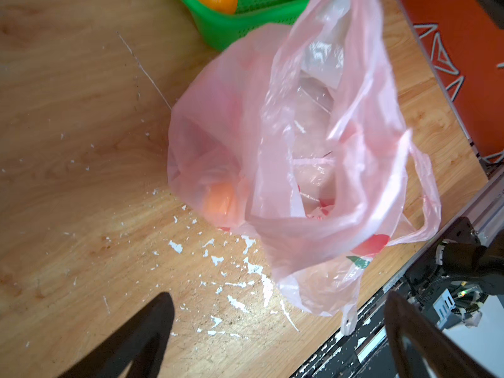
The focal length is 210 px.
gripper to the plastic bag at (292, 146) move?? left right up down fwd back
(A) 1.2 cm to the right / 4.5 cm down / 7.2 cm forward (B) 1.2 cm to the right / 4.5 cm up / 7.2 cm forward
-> B
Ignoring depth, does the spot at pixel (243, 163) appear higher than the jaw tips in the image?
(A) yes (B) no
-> A
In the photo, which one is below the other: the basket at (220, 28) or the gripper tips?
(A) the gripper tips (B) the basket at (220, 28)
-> A
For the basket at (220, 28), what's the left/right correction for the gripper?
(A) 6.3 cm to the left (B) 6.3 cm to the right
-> A
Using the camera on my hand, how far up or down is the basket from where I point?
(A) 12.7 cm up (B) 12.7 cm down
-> A
